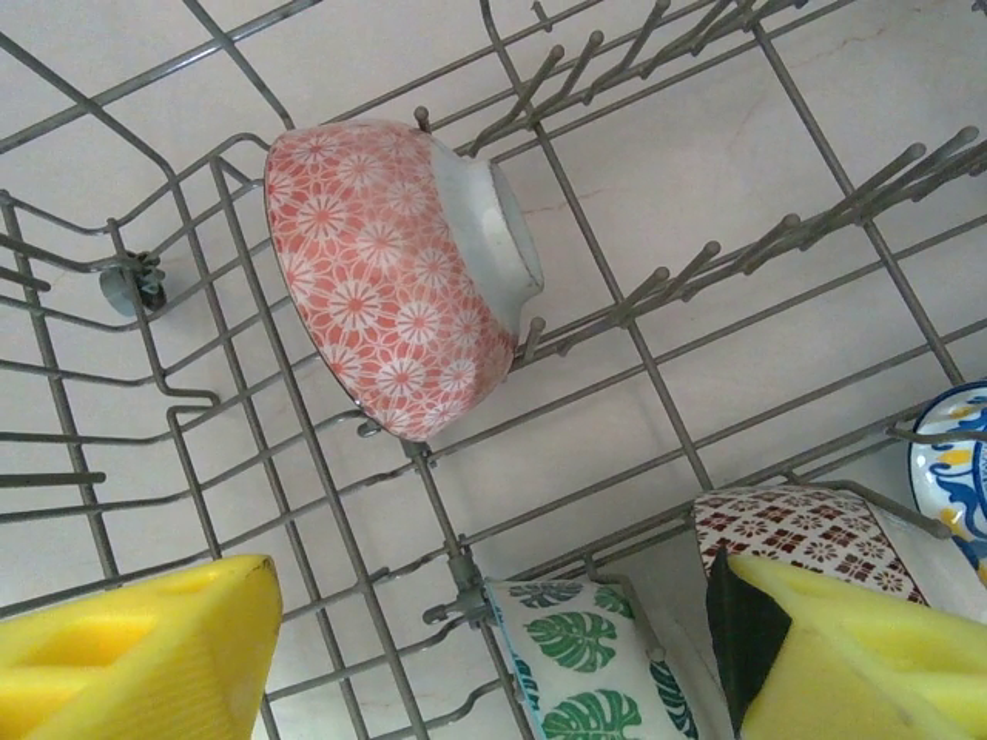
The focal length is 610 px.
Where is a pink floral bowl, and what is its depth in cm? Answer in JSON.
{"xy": [394, 270], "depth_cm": 16.6}
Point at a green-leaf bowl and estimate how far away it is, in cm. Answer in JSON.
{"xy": [586, 663], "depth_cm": 17.0}
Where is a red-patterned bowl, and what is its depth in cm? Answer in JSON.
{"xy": [802, 532], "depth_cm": 17.2}
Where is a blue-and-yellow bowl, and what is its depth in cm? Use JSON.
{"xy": [956, 455], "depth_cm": 22.7}
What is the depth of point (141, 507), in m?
0.30
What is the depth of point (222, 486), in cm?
31.1
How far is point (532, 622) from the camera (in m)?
0.18
